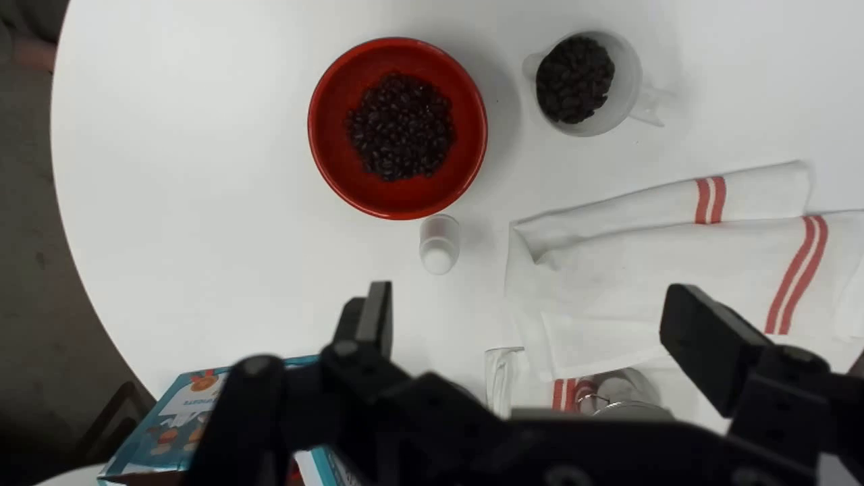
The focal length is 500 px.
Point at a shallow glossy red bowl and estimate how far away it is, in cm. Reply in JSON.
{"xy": [403, 200], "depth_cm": 49.0}
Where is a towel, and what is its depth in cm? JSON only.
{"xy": [592, 268], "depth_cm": 50.0}
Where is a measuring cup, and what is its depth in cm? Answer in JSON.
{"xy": [631, 98], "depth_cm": 40.1}
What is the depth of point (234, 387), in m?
0.10
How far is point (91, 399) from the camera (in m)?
1.54
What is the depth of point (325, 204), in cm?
53.2
